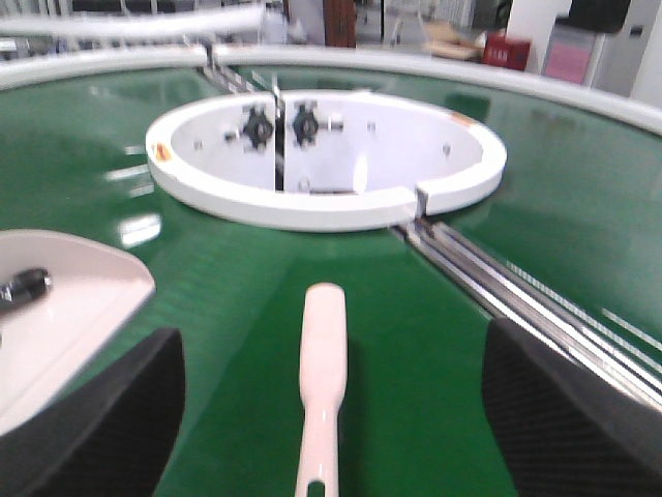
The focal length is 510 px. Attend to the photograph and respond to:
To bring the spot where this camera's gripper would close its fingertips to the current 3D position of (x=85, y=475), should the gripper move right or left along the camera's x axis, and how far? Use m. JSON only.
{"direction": "left", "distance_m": 0.035}

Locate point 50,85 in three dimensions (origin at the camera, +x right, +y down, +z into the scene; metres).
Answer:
(-0.673, -0.350, 1.229)

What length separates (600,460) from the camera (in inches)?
2.84

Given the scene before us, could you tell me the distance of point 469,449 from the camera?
0.409m

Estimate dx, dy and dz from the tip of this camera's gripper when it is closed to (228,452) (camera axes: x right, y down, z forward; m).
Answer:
(-0.079, 0.140, 0.273)

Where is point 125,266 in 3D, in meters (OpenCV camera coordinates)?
(-0.225, 0.038, 0.561)

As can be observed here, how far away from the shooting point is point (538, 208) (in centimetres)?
81.4

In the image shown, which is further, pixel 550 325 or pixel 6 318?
pixel 550 325

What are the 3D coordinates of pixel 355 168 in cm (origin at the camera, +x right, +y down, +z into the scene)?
(5.7, -15.2, 121.7)

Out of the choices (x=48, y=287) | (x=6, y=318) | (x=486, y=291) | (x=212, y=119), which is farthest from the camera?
(x=212, y=119)

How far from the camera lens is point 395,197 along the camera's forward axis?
0.718 metres

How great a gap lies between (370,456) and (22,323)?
1.174 ft

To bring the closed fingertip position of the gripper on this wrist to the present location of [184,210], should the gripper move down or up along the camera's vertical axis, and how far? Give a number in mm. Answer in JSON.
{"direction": "up", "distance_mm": 60}

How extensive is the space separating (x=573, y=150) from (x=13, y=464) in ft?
3.789

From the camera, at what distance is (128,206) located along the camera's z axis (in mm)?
729

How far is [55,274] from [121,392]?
0.543m

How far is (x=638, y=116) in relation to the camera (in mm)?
1258

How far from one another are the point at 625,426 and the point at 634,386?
0.490 meters

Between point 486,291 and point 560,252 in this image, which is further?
point 560,252

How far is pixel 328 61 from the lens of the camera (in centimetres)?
165.3

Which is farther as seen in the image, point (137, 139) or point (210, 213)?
point (137, 139)

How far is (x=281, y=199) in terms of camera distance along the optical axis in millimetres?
689

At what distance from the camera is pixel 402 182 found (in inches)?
46.25

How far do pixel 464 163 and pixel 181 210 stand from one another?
552 mm

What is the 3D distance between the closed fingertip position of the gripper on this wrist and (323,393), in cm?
26.8

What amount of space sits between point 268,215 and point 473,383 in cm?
34.3

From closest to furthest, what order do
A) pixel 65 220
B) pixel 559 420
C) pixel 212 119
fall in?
pixel 559 420
pixel 65 220
pixel 212 119
